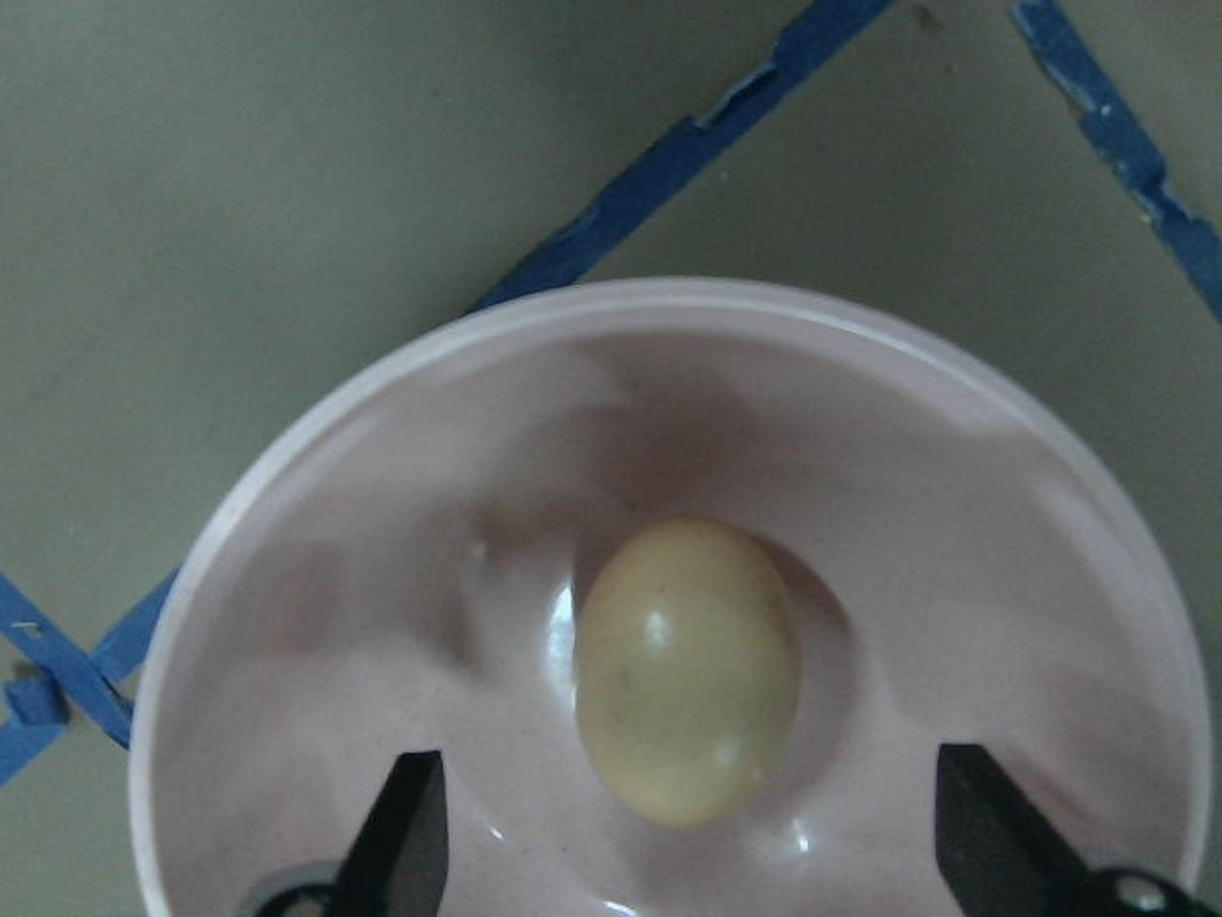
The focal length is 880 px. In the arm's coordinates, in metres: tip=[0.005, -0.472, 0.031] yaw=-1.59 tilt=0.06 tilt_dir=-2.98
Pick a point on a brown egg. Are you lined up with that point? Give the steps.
Brown egg: at (688, 669)
Going straight down, the gripper lands at: (684, 778)
Error right in the image: about 0.000 m
Error up in the image: about 0.024 m
Image right, in the arm's axes = (cos(yaw), sin(yaw)) = (cos(-1.59), sin(-1.59)) = (-0.019, -1.000)
Image up, in the arm's axes = (-sin(yaw), cos(yaw)) = (1.000, -0.019)
Move = error right * image right + error up * image up = 0.000 * (-0.019, -1.000) + 0.024 * (1.000, -0.019) = (0.024, 0.000) m
Goal = tip + move = (0.005, -0.472) + (0.024, 0.000) = (0.029, -0.472) m
Distance to move = sqrt(0.024^2 + 0.000^2) = 0.024 m
Lined up (within 0.02 m)? 0.024 >= 0.02, so no
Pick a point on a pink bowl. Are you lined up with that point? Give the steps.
Pink bowl: at (380, 478)
Going straight down, the gripper lands at: (684, 778)
Error right in the image: about -0.048 m
Error up in the image: about 0.059 m
Image right, in the arm's axes = (cos(yaw), sin(yaw)) = (cos(-1.59), sin(-1.59)) = (-0.019, -1.000)
Image up, in the arm's axes = (-sin(yaw), cos(yaw)) = (1.000, -0.019)
Move = error right * image right + error up * image up = -0.048 * (-0.019, -1.000) + 0.059 * (1.000, -0.019) = (0.060, 0.047) m
Goal = tip + move = (0.005, -0.472) + (0.060, 0.047) = (0.065, -0.425) m
Distance to move = sqrt(0.060^2 + 0.047^2) = 0.076 m
Lined up (within 0.02 m)? 0.076 >= 0.02, so no
